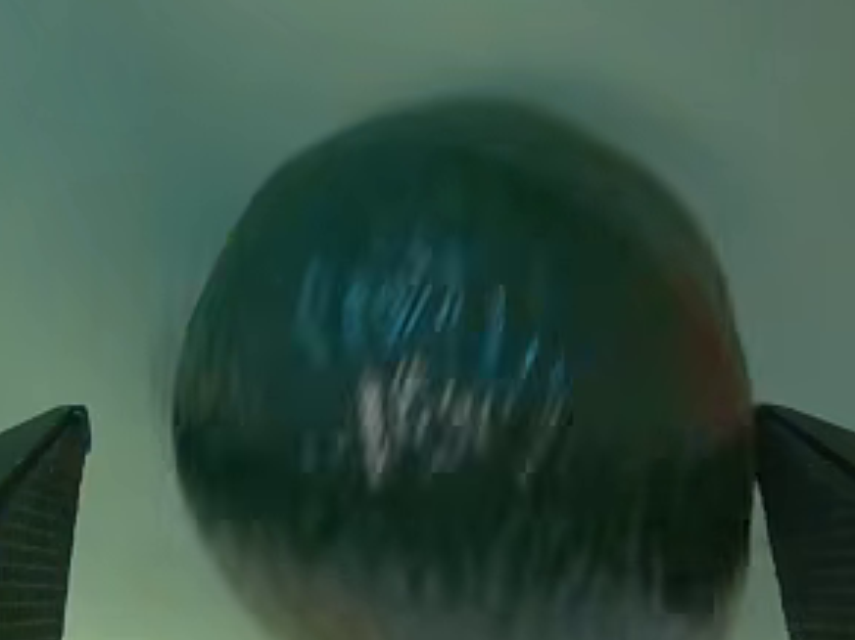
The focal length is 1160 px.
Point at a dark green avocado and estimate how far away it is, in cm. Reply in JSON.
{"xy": [465, 424], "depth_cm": 10.5}
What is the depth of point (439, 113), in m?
0.12
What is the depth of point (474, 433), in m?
0.11
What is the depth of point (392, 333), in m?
0.11
